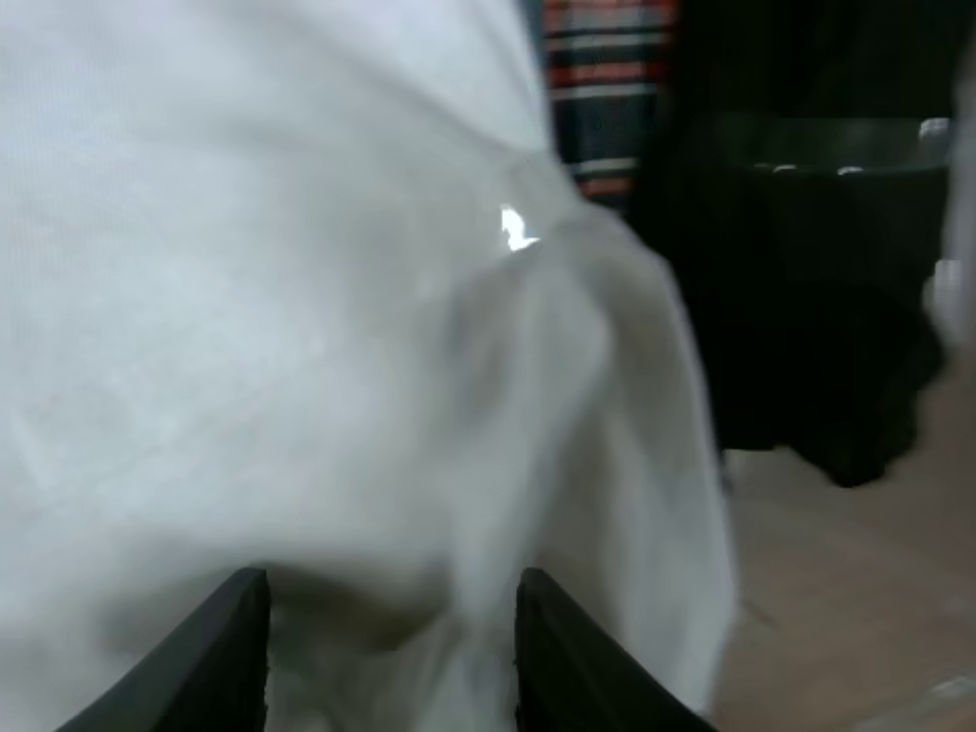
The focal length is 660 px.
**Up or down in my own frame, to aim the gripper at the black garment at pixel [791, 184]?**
up

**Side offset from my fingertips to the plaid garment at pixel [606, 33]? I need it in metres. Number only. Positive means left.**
-0.063

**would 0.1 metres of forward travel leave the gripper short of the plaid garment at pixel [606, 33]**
Yep.

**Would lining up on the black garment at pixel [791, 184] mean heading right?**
Yep.

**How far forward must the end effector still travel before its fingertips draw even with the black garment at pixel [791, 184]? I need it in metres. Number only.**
0.095

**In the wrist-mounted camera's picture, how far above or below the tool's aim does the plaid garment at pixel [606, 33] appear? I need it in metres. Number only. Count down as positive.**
-0.076

